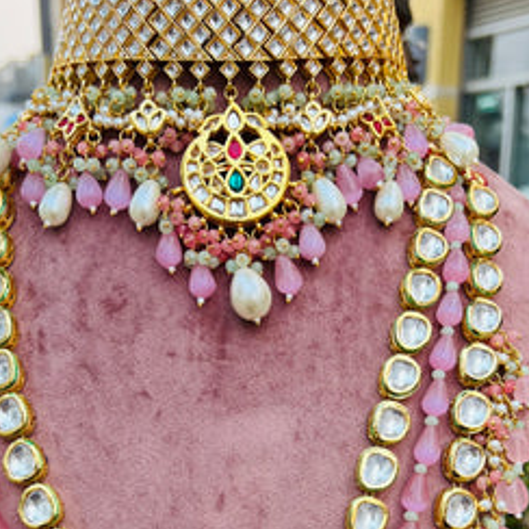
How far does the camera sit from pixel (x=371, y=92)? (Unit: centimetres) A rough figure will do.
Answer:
Close to 51 centimetres.
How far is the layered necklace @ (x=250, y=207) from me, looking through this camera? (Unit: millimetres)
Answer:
491 millimetres.
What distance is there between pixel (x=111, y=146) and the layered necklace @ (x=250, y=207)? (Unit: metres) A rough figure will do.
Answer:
About 0.06 metres.
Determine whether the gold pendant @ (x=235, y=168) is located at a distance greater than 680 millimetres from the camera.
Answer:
nope
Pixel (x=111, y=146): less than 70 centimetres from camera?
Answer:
yep
